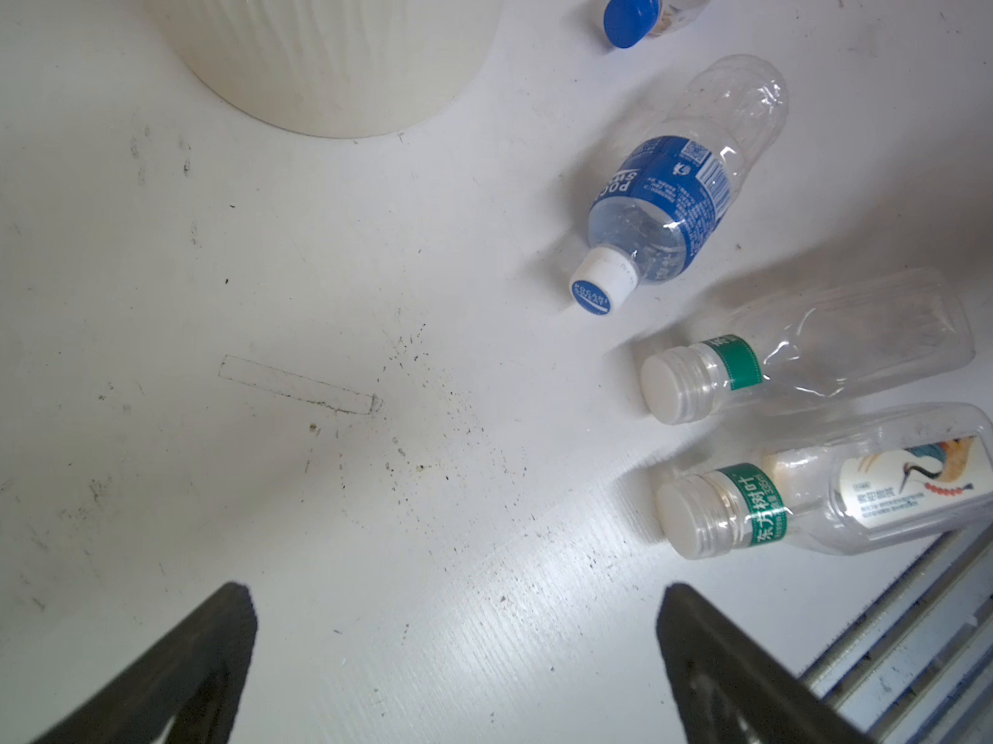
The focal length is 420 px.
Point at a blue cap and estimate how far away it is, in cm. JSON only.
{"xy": [622, 24], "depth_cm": 26.9}
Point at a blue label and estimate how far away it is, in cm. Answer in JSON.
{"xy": [672, 174], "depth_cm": 21.3}
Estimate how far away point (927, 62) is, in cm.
33.6
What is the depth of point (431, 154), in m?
0.264
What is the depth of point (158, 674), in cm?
6.7
